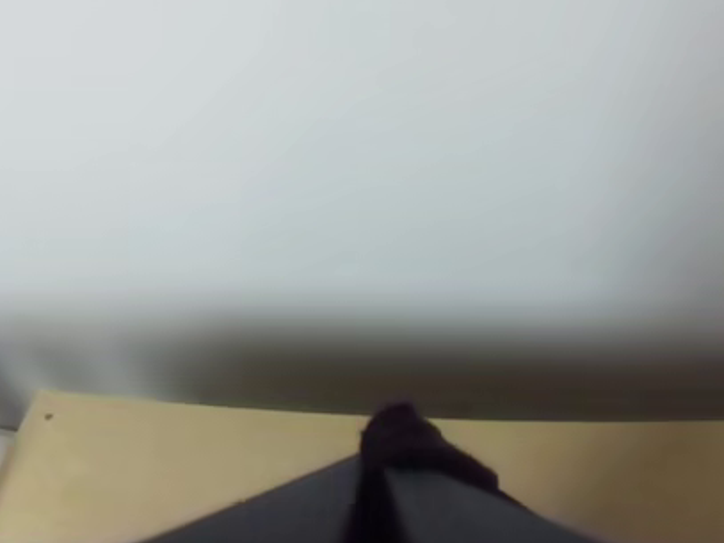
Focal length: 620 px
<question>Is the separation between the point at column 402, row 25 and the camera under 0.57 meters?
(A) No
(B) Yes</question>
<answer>B</answer>
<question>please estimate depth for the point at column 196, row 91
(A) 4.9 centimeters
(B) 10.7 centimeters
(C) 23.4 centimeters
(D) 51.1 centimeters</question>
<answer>D</answer>
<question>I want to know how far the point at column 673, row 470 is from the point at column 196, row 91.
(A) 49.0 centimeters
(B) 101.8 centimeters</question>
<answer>A</answer>
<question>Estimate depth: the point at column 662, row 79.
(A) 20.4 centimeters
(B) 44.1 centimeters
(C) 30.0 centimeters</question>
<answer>B</answer>
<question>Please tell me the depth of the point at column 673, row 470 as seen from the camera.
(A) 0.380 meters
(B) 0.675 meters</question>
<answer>A</answer>
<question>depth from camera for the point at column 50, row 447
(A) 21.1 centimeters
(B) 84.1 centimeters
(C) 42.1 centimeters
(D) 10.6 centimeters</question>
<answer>C</answer>
